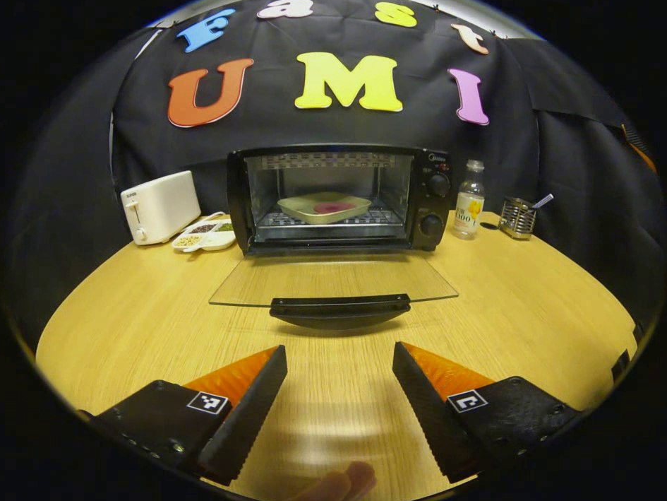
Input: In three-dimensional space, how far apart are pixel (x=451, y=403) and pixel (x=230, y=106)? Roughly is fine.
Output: approximately 31 in
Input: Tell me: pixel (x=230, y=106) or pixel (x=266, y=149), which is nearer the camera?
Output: pixel (x=266, y=149)
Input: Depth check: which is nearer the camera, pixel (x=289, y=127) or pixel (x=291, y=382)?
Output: pixel (x=291, y=382)
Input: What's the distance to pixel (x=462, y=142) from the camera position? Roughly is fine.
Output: approximately 23 in
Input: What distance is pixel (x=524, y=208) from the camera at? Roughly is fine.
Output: approximately 15 in
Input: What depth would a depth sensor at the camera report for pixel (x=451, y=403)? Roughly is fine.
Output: approximately 2 in
